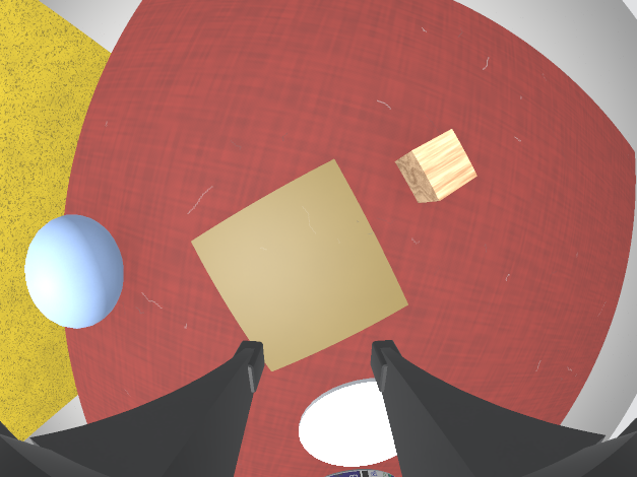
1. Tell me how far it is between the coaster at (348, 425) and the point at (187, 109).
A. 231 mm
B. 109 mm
A
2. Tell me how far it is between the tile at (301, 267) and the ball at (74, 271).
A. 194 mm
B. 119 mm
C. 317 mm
B
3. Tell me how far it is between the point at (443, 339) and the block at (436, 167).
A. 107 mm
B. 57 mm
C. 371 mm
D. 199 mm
A
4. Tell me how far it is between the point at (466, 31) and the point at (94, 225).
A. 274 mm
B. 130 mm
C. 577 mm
A
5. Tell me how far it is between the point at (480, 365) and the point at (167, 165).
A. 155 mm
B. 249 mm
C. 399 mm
B
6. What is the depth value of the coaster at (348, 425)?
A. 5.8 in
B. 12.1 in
A
